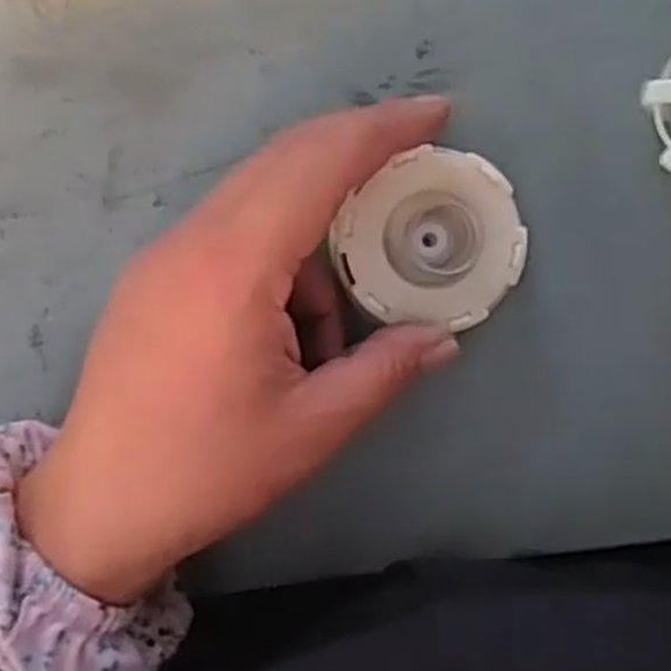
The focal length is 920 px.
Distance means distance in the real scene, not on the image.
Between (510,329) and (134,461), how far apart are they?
0.144 meters

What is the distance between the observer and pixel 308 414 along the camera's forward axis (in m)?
0.266

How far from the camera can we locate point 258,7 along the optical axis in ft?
1.027

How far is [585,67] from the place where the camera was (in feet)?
1.028

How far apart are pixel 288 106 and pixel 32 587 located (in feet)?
0.571

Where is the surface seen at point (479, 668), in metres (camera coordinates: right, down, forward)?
(0.035, 0.081, 0.228)

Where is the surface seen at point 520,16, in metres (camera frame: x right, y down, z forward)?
(0.063, -0.109, 0.315)

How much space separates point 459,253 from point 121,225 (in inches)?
4.51

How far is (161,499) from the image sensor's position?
24.9 cm

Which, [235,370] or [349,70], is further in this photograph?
[349,70]

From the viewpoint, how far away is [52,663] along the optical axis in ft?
0.812

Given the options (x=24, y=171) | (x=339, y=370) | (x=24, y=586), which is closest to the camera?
(x=24, y=586)

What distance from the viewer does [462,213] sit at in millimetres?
297

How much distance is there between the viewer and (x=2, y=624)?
9.46 inches

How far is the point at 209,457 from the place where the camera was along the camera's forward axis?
9.80 inches

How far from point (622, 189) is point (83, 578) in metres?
0.213

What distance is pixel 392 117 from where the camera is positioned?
267mm

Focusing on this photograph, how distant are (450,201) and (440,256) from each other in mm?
18

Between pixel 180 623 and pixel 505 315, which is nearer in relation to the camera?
pixel 180 623

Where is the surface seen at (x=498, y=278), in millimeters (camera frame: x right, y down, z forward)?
(53, -19, 299)

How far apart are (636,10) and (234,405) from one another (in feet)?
0.639

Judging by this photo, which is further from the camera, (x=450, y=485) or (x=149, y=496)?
(x=450, y=485)

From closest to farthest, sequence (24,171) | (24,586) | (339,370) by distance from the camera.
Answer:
(24,586) → (339,370) → (24,171)
